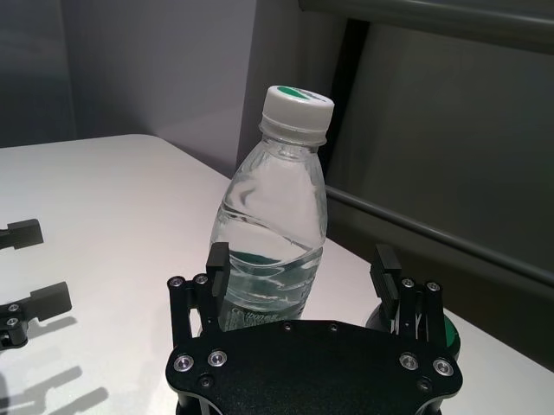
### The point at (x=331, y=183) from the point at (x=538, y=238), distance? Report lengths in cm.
Measured point to point, the point at (x=331, y=183) and the point at (x=538, y=238) are 44.9 centimetres apart.

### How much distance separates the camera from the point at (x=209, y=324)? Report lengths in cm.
The range from the camera to the point at (x=209, y=324) is 12.7 centimetres.

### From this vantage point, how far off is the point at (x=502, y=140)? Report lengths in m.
From where the picture was taken, the point at (x=502, y=140) is about 0.639 metres away.

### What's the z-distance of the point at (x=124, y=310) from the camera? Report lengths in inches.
The distance between the lens and the point at (x=124, y=310) is 11.7 inches.

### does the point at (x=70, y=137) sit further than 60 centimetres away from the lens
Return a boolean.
True

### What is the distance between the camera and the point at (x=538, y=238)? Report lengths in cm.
The range from the camera to the point at (x=538, y=238) is 66.1 centimetres.

